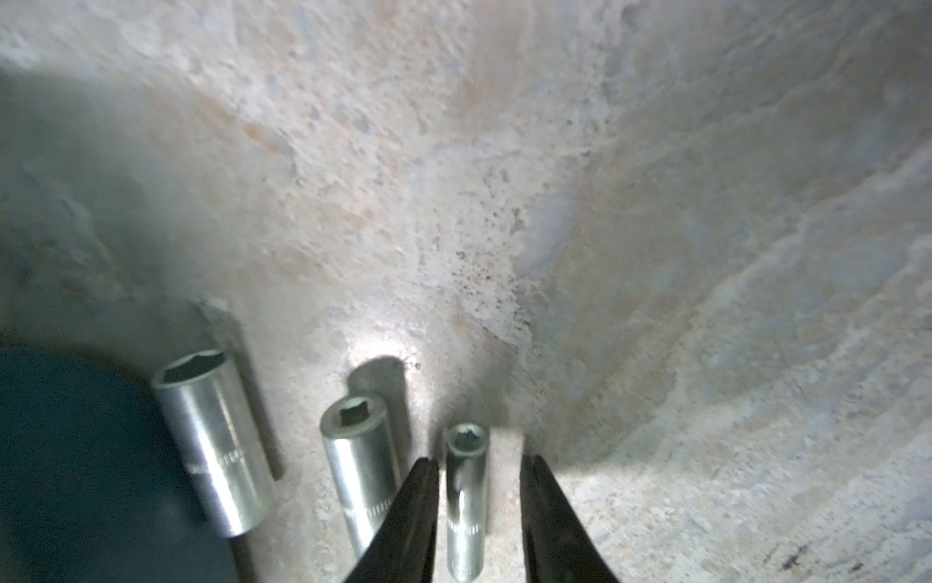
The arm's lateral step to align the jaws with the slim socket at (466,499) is 0.2 cm to the left.
